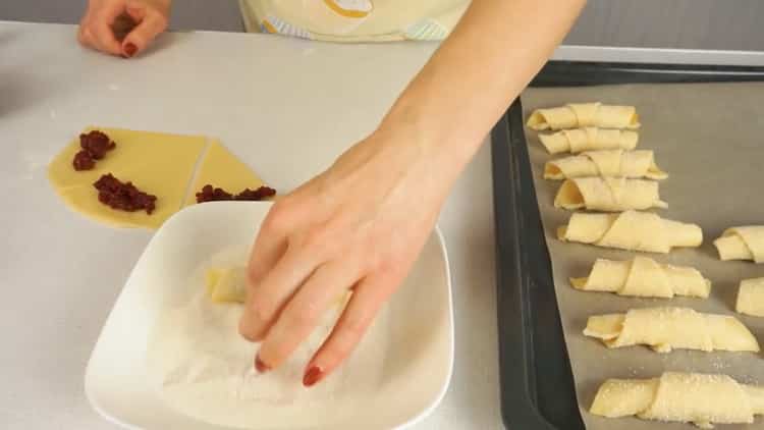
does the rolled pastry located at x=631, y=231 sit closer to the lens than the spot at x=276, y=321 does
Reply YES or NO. NO.
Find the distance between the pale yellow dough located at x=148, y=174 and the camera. Around 34.1 inches.
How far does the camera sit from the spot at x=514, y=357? Around 28.7 inches.
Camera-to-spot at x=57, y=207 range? Around 32.9 inches.
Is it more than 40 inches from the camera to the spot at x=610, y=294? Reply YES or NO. NO.
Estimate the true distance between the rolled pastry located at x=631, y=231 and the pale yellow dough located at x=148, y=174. Around 14.4 inches.
